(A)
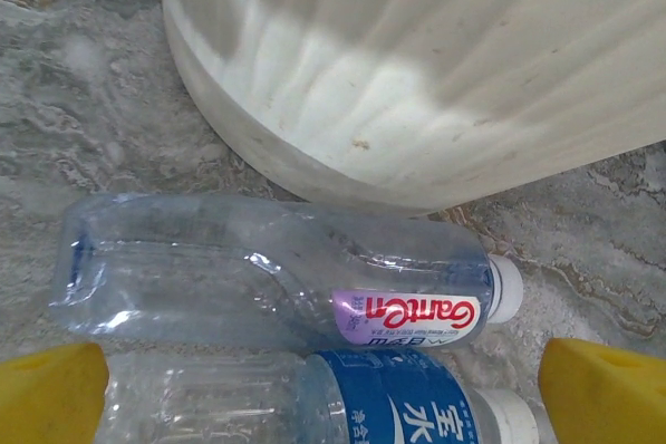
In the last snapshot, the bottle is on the left.
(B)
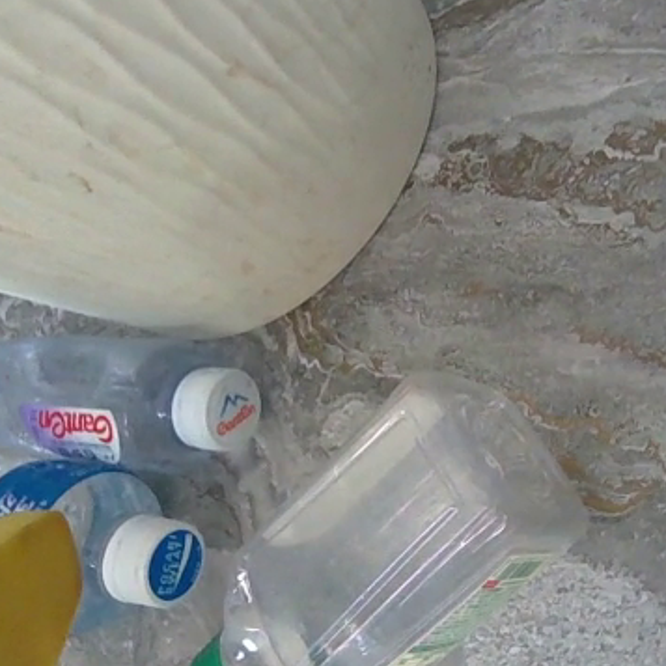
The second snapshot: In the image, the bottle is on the right.
